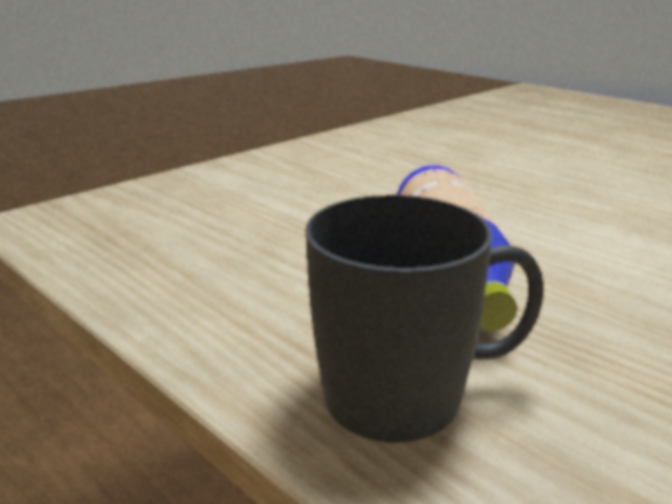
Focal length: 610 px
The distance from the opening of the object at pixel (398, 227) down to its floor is 4.0in.
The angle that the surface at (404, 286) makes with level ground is 90°.
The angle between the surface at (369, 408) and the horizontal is 82°.
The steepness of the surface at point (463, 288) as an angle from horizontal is 89°.
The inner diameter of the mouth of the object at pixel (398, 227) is 3.7in.
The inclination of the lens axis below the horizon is 26°.
